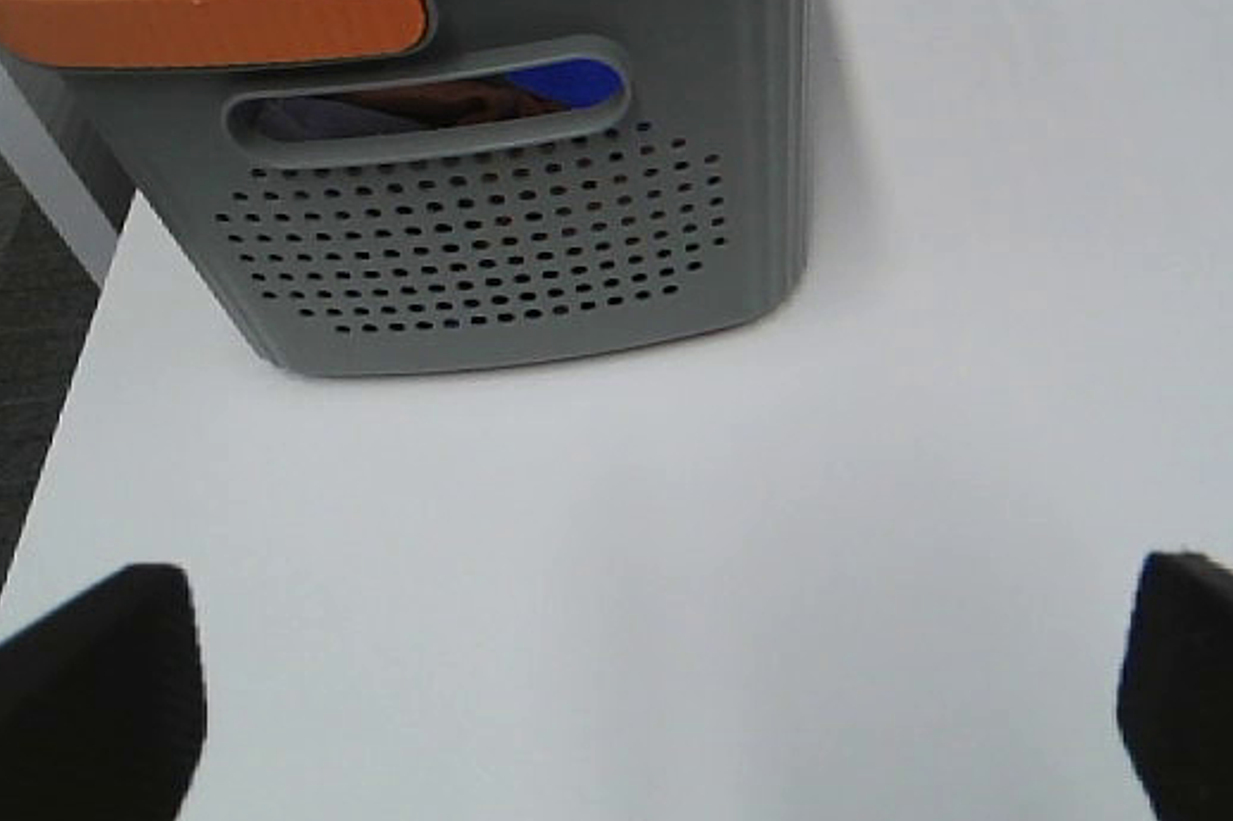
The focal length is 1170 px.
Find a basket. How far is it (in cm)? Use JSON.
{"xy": [643, 217], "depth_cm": 40.1}
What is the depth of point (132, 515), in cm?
44.2
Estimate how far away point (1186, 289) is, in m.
0.455
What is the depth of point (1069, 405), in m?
0.427
